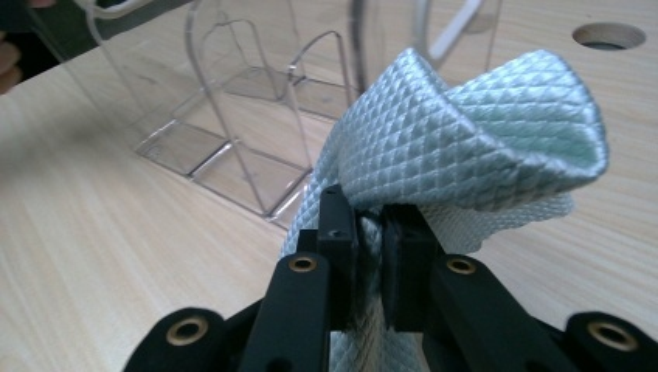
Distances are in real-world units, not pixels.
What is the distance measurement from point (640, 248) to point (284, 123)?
23.4 cm

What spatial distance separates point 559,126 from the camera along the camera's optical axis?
7.0cm

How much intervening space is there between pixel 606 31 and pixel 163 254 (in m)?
0.388

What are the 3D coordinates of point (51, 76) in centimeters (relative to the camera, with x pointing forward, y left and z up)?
(44.0, 36.4, 14.4)

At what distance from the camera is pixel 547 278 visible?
0.520ft

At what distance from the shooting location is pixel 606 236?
167 mm

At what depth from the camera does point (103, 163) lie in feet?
0.941

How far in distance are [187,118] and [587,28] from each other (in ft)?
1.196

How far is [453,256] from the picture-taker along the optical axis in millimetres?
71

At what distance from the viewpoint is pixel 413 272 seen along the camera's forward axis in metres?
0.072

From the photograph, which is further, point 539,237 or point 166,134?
point 166,134

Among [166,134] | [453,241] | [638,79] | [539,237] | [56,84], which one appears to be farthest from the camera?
[56,84]

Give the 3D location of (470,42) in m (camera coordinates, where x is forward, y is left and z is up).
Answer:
(0.311, -0.132, 0.133)

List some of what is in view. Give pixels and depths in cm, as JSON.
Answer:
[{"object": "cloth", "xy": [466, 146], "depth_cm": 6.7}]

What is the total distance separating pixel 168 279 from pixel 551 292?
7.90 inches

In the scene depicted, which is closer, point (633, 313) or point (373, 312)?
point (373, 312)

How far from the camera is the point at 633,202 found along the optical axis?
0.176 meters

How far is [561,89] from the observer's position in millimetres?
70
